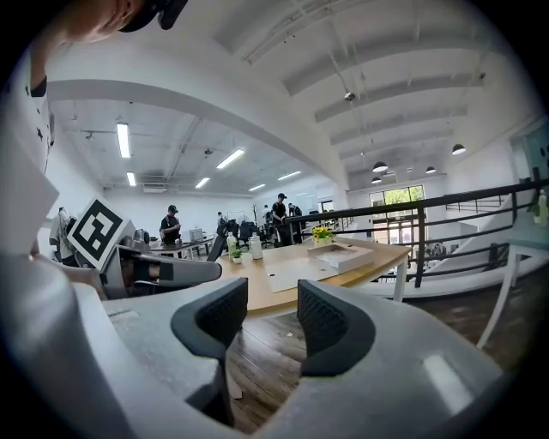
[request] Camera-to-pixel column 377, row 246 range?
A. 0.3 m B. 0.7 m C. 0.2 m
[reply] B.
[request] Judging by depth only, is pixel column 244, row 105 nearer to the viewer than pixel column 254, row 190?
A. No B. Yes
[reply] B.
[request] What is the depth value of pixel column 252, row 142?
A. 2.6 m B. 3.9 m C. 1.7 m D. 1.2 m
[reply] B.
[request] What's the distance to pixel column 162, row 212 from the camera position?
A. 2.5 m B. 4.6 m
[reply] B.
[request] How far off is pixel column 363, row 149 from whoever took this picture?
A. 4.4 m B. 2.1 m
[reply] A.
